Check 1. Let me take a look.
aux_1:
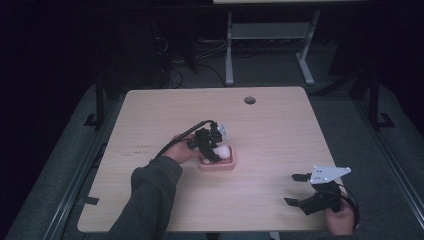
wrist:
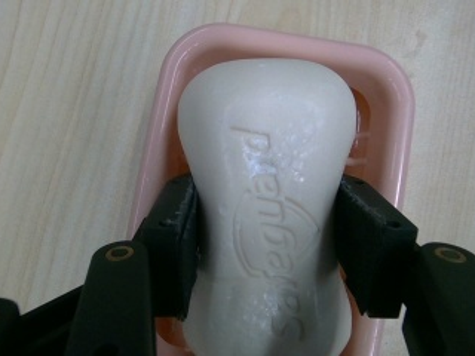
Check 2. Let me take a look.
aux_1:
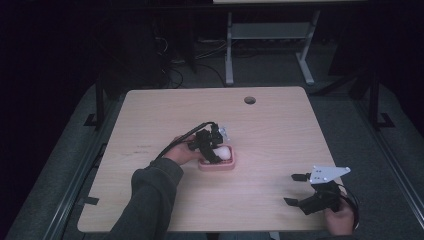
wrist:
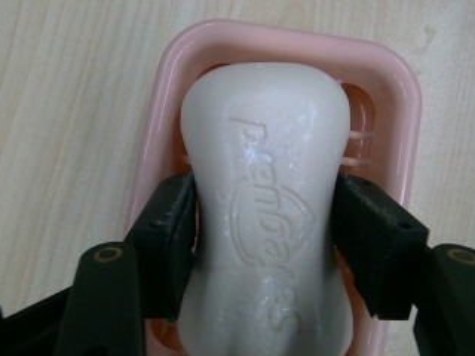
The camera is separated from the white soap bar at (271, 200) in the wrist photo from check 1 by 2.9 in.
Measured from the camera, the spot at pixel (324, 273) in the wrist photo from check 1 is 3.0 in away.
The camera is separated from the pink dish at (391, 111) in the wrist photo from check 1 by 4.2 in.
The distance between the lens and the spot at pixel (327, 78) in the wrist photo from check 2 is 3.3 in.
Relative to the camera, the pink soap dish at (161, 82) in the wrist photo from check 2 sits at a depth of 4.2 in.
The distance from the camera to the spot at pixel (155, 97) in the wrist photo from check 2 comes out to 4.2 in.
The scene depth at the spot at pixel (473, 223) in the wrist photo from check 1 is 5.3 in.
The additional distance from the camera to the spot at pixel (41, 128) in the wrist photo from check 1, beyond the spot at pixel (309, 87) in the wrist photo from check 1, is 2.5 in.
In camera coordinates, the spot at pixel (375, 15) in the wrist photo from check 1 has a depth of 5.5 in.
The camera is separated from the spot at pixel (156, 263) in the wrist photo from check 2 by 2.7 in.
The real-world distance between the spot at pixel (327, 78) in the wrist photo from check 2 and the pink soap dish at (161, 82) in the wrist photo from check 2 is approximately 2.1 in.
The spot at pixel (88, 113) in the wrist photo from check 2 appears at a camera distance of 5.5 in.
